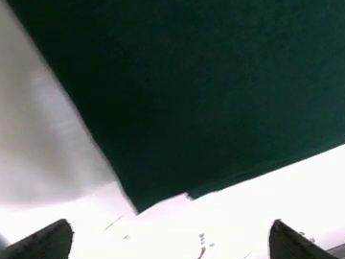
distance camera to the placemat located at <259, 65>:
12.5 cm
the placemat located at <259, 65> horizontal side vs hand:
right
